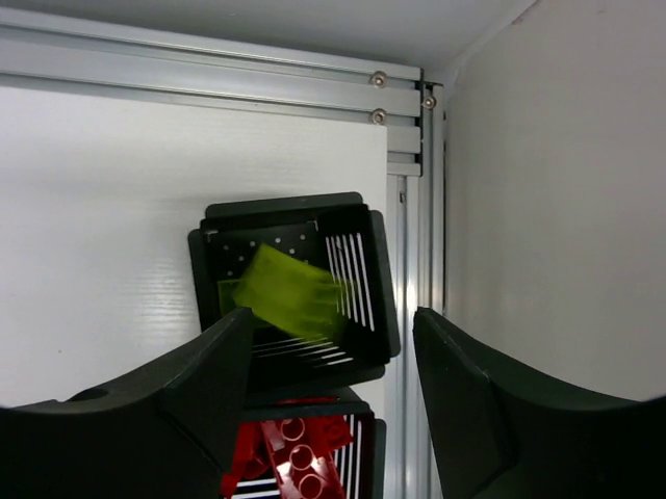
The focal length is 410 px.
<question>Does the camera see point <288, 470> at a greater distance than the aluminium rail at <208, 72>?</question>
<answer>no</answer>
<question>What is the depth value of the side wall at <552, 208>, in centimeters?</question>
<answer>24.9 centimeters</answer>
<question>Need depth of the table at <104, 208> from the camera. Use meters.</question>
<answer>0.247 meters</answer>
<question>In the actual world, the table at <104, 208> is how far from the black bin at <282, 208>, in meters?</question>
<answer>0.140 meters</answer>
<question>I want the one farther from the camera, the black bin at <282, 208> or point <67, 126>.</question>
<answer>point <67, 126></answer>
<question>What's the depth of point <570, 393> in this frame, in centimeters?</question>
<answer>6.9 centimeters</answer>
